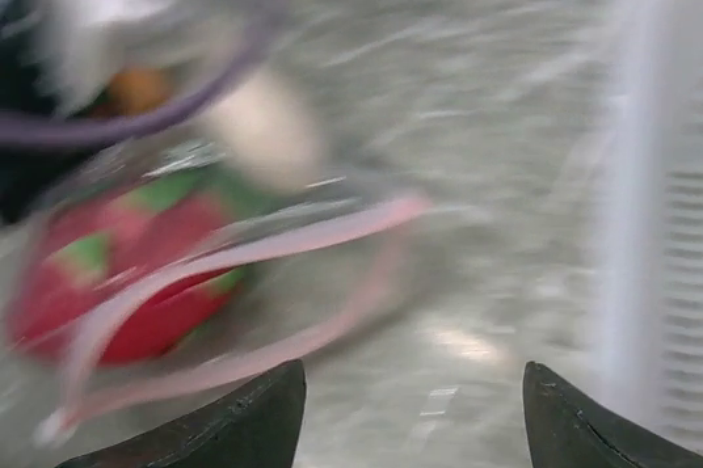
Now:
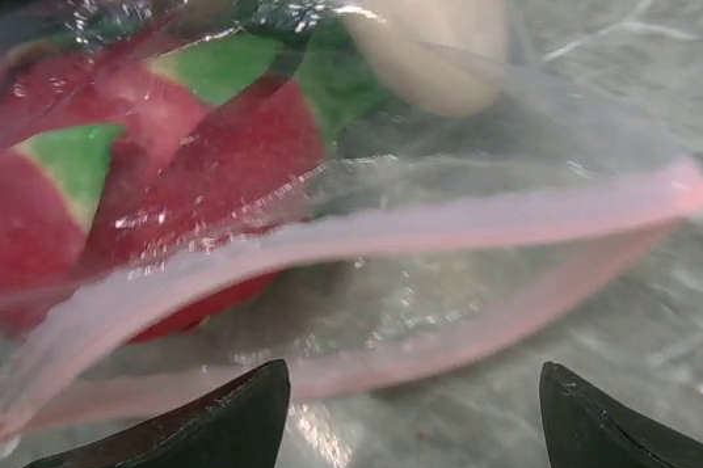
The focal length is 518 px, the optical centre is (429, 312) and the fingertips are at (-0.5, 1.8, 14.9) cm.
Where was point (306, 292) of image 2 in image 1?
[240, 318]
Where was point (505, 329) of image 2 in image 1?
[350, 314]
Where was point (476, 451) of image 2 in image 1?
[360, 400]
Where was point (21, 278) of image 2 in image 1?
[59, 317]
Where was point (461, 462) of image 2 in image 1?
[355, 407]
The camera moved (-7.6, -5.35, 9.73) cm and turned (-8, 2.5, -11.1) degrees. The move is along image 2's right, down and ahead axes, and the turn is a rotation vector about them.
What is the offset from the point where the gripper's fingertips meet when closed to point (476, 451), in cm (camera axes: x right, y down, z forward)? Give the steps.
Match in image 1: (360, 400)
Lens distortion: small
With the camera's turn undone = (360, 400) rotated by (8, -2.5, 11.1) degrees = (329, 311)
Parallax in x = 329 - 476 = -147 px
Pixels from centre = 329 - 429 = -100 px
Depth = (focal length * move right - pixels from centre * move ahead) / parallax = (518 * (-7.6) - (-100) * 9.73) / (-147) = (-3936.8 - (-973)) / (-147) = -2963.8 / (-147) = 20.2 cm
Right of the camera = (x - centre x) * depth / focal length = (476 - 429) * 20.2 / 518 = 1.8 cm
Down from the camera = (y - centre y) * depth / focal length = (451 - 312) * 20.2 / 518 = 5.4 cm
From the fingertips = (right, down, depth) - fingertips = (1.8, 5.4, 20.2) - (-0.5, 1.8, 14.9) = (2.3, 3.6, 5.3) cm
Between the fingers? no
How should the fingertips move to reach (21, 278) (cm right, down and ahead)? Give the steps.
Match in image 1: (59, 317)
Lens distortion: small
With the camera's turn undone = (59, 317) rotated by (8, -2.5, 11.1) degrees = (30, 166)
Parallax in y = 166 - 278 = -112 px
Pixels from centre = 166 - 312 = -146 px
Depth = (focal length * move down - pixels from centre * move ahead) / parallax = (518 * (-5.35) - (-146) * 9.73) / (-112) = (-2771.3 - (-1420.58)) / (-112) = -1350.72 / (-112) = 12.1 cm
Right of the camera: about -9.7 cm
Down from the camera: about -0.8 cm
From the fingertips = (right, down, depth) - fingertips = (-9.7, -0.8, 12.1) - (-0.5, 1.8, 14.9) = (-9.2, -2.6, -2.8) cm
Between the fingers? no
